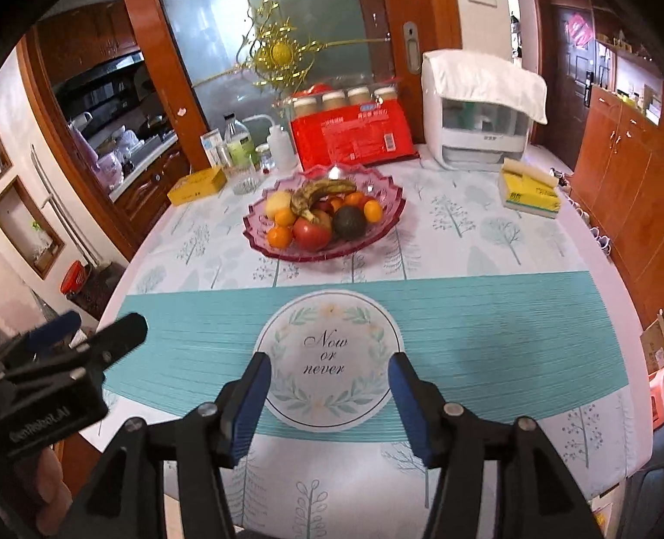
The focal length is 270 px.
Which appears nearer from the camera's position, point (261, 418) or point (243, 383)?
point (243, 383)

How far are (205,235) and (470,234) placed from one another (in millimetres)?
568

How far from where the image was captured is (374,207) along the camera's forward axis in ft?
1.409

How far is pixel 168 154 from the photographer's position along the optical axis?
4.998 ft

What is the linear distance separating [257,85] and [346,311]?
715mm

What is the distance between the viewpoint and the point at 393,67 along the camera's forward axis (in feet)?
1.846

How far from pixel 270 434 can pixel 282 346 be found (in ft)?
0.406

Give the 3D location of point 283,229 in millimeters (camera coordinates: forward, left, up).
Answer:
(415, 76, 64)

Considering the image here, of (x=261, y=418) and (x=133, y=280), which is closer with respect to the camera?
(x=261, y=418)

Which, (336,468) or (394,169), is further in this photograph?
(394,169)

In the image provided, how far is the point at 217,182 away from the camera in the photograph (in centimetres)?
70.1

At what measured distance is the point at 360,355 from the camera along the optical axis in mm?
327

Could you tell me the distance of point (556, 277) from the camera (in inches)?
13.26

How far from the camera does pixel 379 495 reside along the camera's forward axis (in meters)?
0.206

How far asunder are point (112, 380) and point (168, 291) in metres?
0.227

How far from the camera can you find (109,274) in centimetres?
121.8

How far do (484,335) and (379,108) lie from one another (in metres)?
0.540

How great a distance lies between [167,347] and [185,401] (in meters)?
0.115

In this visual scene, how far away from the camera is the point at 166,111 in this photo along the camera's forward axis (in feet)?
2.149

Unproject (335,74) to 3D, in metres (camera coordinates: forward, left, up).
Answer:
(0.604, -0.012, 0.559)

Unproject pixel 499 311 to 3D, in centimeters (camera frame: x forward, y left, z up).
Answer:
(32.6, -24.4, -5.7)

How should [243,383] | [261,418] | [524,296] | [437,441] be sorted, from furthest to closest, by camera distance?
[524,296]
[261,418]
[243,383]
[437,441]

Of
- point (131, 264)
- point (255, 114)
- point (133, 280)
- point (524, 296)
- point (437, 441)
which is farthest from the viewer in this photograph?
point (255, 114)
